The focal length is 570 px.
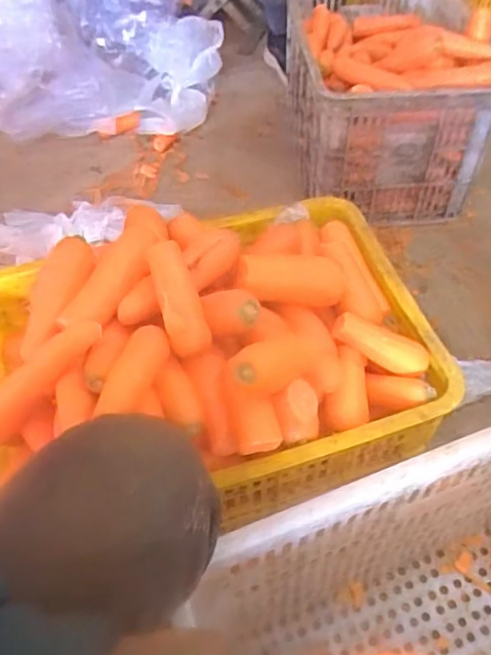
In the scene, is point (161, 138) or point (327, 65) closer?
point (327, 65)

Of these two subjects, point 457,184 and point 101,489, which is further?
point 457,184

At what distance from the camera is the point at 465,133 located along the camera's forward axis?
3.885ft

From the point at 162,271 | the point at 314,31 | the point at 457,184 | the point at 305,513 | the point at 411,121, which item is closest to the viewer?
the point at 305,513

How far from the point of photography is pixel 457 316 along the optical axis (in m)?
1.124

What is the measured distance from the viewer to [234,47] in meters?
1.873

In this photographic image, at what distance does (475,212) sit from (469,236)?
0.340ft

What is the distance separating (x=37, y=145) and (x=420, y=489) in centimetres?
136.9

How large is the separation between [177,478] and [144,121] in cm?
135.8

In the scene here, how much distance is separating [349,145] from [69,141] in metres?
0.772

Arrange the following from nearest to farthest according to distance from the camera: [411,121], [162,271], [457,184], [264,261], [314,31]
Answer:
[162,271]
[264,261]
[411,121]
[457,184]
[314,31]

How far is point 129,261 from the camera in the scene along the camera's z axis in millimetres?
621

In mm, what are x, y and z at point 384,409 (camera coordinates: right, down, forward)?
(163, 96, 654)

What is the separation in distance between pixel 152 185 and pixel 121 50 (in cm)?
59.3

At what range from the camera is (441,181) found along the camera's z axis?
1.252 meters

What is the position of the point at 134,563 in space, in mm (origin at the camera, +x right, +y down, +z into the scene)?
(-76, 161, 373)

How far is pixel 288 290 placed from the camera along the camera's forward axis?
0.661m

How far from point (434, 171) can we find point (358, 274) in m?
0.625

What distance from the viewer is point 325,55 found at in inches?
51.91

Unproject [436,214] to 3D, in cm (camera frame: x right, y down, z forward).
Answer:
(43.3, -25.3, 130.9)

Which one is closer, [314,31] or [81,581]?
[81,581]

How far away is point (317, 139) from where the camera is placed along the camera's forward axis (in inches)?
47.41

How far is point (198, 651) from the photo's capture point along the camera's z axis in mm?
260
